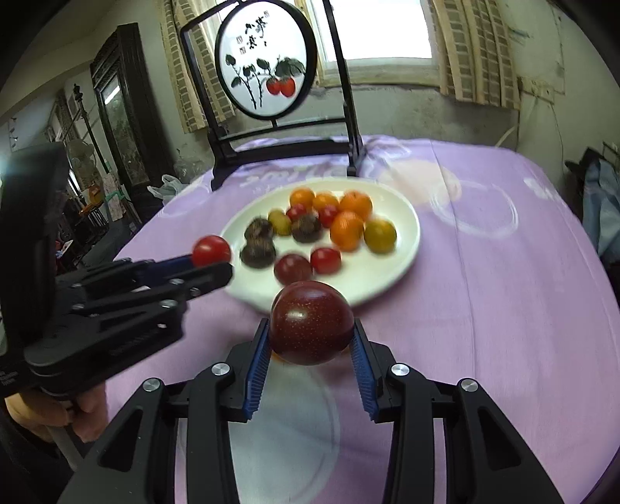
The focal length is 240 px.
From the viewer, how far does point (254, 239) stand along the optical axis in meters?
0.297

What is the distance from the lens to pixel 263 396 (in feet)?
0.605

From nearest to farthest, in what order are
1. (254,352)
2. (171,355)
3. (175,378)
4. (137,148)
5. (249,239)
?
(254,352) < (175,378) < (171,355) < (249,239) < (137,148)

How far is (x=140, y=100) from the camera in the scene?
0.949 meters

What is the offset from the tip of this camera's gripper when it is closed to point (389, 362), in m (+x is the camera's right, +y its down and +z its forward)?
(0.029, 0.001, -0.047)

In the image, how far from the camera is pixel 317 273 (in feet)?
0.869

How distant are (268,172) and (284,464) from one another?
0.528 m

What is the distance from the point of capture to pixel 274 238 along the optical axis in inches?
12.97

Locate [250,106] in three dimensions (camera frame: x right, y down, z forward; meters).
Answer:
(-0.141, -0.365, 0.455)

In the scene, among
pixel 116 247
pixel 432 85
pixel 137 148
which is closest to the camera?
pixel 432 85

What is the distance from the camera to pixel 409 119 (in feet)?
2.773

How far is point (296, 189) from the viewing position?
0.350m

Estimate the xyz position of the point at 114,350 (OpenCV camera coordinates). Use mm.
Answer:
(-77, 34, 65)

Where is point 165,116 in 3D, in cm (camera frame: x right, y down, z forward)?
(-98.1, -99.2, 115.2)

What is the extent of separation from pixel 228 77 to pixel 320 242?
0.482 metres

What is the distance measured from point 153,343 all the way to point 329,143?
1.577 ft

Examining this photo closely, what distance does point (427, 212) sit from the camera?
0.305m

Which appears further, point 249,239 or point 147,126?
point 147,126

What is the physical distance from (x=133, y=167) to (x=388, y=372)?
1934 millimetres

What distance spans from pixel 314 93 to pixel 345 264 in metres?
0.997

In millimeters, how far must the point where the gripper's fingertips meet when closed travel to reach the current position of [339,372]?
85

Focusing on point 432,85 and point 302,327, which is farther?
point 432,85

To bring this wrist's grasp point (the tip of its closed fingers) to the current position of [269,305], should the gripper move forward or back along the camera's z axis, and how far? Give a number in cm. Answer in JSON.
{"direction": "forward", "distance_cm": 7.7}

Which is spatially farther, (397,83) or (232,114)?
(232,114)

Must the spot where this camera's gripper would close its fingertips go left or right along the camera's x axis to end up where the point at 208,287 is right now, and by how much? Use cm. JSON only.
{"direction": "left", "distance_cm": 6.5}

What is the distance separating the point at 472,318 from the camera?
0.620 ft

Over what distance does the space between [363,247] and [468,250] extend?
0.433 ft
